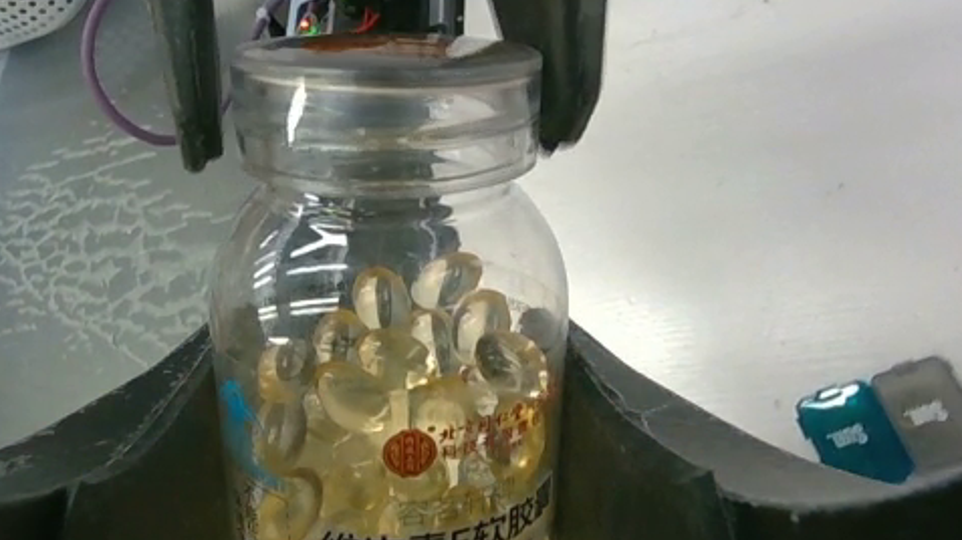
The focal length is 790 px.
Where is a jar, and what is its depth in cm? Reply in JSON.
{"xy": [390, 283], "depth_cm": 9.0}
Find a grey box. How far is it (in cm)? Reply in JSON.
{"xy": [932, 410], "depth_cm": 28.8}
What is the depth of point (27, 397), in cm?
54.4
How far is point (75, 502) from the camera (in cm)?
6.4
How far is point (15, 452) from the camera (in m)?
0.081
